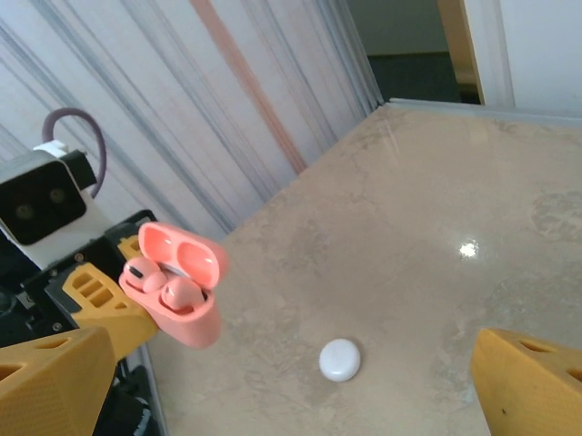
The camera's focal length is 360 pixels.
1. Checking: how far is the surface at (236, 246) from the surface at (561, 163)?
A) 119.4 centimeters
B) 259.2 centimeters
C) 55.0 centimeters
C)
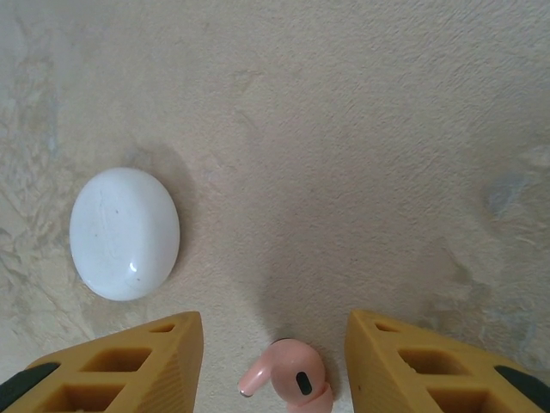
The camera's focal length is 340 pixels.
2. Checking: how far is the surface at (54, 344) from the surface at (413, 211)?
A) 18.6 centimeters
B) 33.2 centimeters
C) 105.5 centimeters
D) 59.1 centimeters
A)
